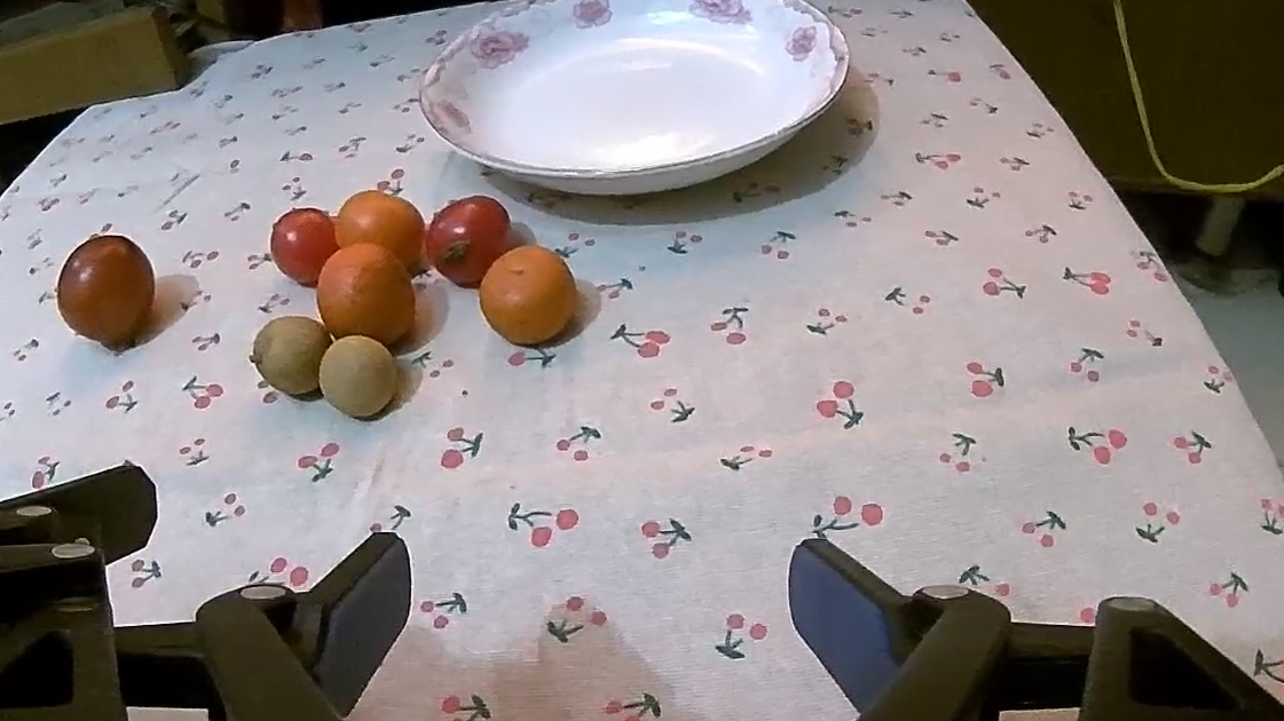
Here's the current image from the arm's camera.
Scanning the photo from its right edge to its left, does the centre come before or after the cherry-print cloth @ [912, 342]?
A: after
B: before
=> A
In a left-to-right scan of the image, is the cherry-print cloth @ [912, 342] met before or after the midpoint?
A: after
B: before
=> A
